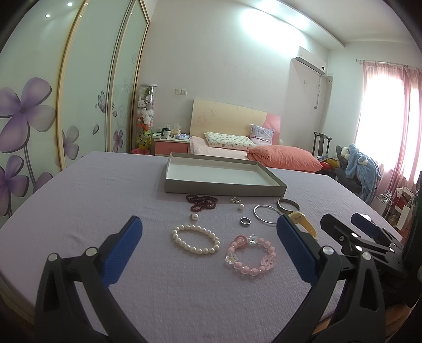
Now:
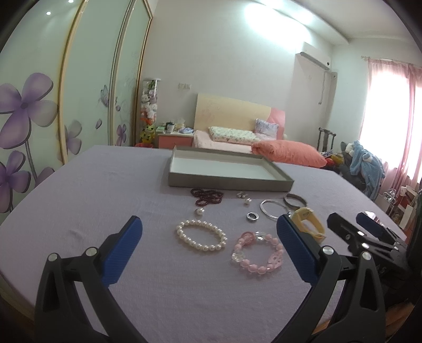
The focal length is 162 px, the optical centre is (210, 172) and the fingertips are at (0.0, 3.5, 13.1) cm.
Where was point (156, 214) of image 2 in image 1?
[153, 218]
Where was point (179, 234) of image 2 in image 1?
[175, 238]
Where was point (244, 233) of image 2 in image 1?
[237, 237]
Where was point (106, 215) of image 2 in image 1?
[106, 219]
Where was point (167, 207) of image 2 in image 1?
[163, 212]
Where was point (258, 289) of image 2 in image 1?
[251, 290]
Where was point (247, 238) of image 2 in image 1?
[240, 241]
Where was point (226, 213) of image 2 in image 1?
[221, 218]
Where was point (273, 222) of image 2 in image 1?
[266, 226]
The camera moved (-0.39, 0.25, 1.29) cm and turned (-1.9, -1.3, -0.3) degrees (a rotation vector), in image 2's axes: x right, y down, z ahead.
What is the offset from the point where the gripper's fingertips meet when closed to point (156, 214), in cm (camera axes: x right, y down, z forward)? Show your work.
In image 1: (153, 218)
Lens distortion: small
Corrected for the turn = (153, 218) rotated by (1.9, 1.3, 0.3) degrees = (157, 212)
Disparity in y = 212 - 214 = -2 px, too small to triangulate
Depth by eye ~ 26.6 cm
Right of the camera ~ -9.3 cm
Down from the camera ~ 7.3 cm
From the fingertips = (right, down, depth) - fingertips = (-9.3, 7.3, 26.6) - (0.0, 3.5, 13.1) = (-9.3, 3.8, 13.5) cm
Between the fingers? no
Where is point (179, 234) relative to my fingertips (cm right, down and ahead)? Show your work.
In image 1: (175, 238)
Lens distortion: small
Corrected for the turn = (175, 238) rotated by (1.9, 1.3, 0.3) degrees = (179, 231)
Disparity in y = 231 - 234 = -3 px, too small to triangulate
Depth by eye ~ 23.0 cm
Right of the camera ~ -4.7 cm
Down from the camera ~ 9.4 cm
From the fingertips = (right, down, depth) - fingertips = (-4.7, 9.4, 23.0) - (0.0, 3.5, 13.1) = (-4.7, 5.9, 9.9) cm
Between the fingers? no
